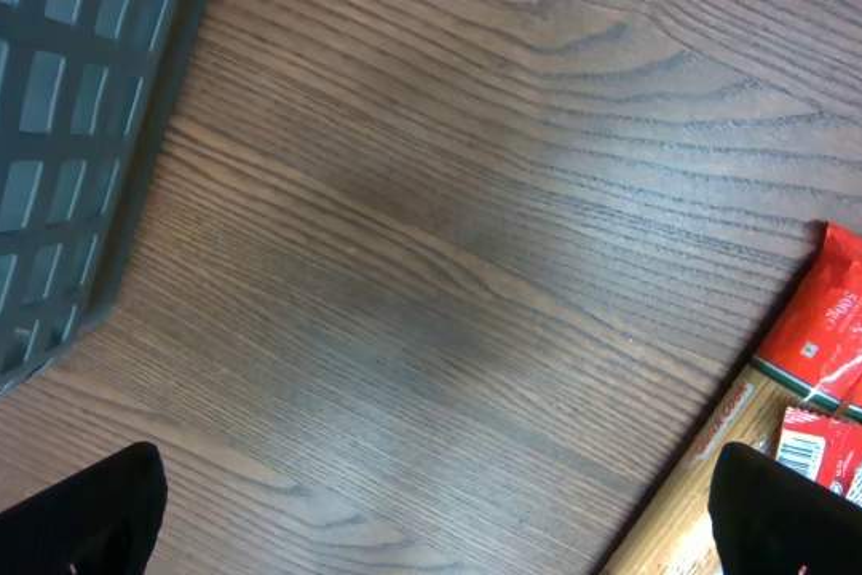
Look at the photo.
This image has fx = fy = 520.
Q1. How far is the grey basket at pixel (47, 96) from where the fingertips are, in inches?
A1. roughly 6.9 in

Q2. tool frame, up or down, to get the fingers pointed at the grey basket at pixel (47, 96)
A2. up

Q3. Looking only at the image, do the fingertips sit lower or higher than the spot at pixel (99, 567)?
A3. higher

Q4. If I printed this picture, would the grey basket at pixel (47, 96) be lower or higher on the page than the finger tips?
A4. higher

